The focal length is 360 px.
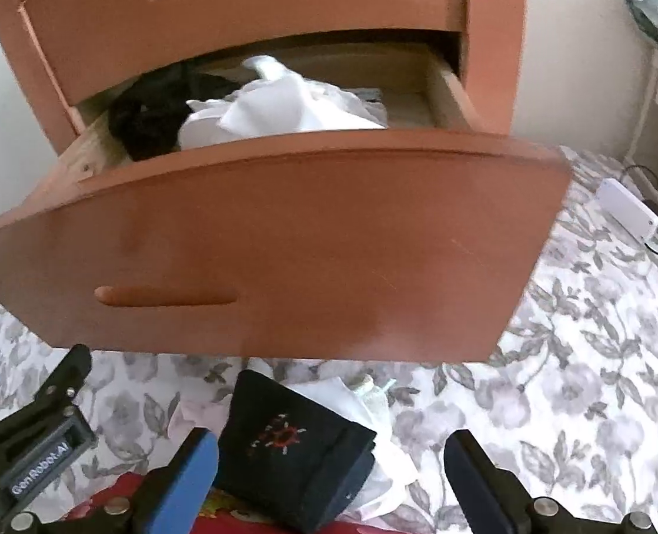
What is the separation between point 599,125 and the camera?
551 millimetres

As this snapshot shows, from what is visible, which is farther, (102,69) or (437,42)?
(437,42)

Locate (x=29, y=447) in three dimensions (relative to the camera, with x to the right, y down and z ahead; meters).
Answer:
(-0.119, 0.063, 0.091)

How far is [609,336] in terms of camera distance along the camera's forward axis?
324mm

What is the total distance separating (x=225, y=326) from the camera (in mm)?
206

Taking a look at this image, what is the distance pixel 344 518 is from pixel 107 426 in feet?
0.94

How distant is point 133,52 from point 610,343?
0.57 metres

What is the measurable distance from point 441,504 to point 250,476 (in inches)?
6.95

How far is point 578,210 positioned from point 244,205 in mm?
536

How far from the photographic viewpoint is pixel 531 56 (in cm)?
50.0

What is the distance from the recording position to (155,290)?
0.18m

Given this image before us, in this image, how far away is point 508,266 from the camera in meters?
0.14

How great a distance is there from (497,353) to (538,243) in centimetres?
24.3

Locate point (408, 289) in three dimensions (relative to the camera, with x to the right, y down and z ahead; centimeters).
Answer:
(3.7, 1.0, 16.4)

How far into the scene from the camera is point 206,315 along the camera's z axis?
7.78 inches

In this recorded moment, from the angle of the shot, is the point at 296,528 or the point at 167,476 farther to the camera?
the point at 296,528

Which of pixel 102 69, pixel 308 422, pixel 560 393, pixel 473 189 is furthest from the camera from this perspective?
pixel 560 393

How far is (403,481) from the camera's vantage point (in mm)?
248

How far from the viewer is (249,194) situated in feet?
0.43

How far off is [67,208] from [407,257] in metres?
0.16

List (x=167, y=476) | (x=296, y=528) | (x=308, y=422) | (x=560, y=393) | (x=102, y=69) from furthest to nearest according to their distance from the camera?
(x=560, y=393)
(x=102, y=69)
(x=308, y=422)
(x=296, y=528)
(x=167, y=476)

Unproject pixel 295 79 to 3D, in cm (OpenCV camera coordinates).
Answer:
(-1.8, -10.7, 18.4)

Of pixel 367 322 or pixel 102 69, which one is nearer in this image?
pixel 367 322
